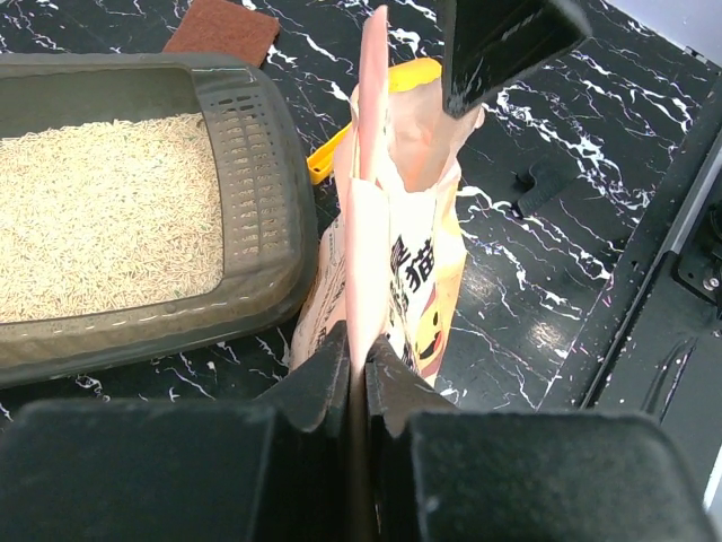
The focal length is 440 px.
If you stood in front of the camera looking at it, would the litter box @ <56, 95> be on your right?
Yes.
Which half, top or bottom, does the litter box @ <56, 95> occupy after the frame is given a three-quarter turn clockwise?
Bottom.
